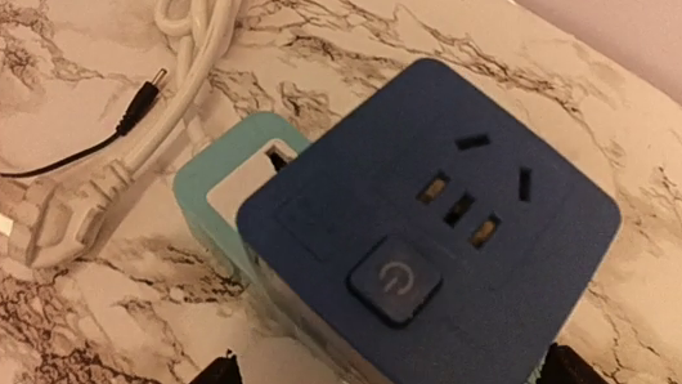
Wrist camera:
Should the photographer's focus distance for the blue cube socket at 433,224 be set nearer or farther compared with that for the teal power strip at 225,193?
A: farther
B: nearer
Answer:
B
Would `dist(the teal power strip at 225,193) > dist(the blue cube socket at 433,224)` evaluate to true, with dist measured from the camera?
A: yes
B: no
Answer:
A
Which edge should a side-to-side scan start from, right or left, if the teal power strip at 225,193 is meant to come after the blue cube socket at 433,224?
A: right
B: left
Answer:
A
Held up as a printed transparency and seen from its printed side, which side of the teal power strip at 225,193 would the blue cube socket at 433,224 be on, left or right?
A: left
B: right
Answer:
B
